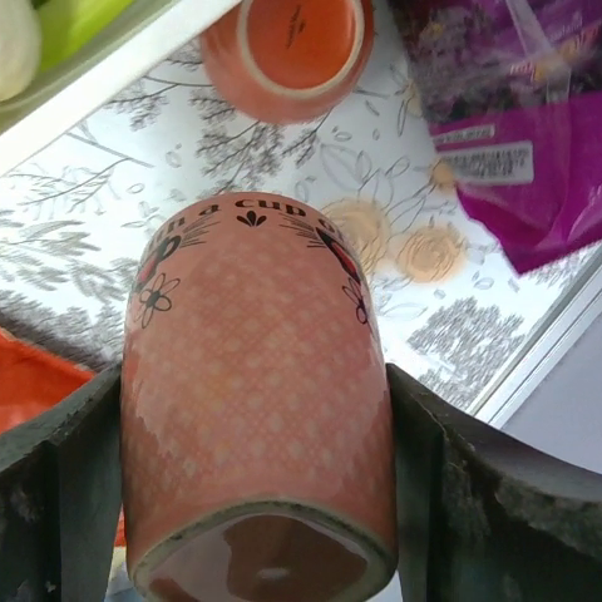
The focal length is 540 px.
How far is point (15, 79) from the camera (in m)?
0.153
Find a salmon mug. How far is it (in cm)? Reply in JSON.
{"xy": [261, 477], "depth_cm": 9.0}
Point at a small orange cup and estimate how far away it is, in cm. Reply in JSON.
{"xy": [286, 47], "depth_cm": 16.2}
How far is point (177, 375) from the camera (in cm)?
10.4
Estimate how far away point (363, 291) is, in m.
0.129
